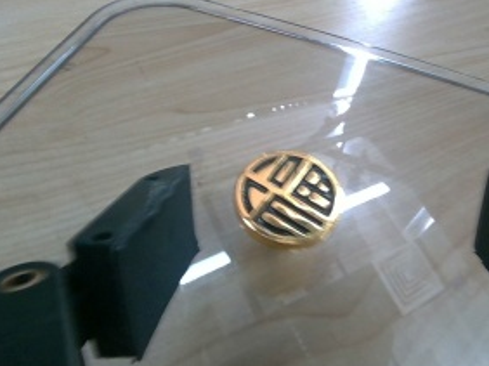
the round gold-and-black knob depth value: 11 cm.
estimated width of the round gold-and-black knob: 3 cm.
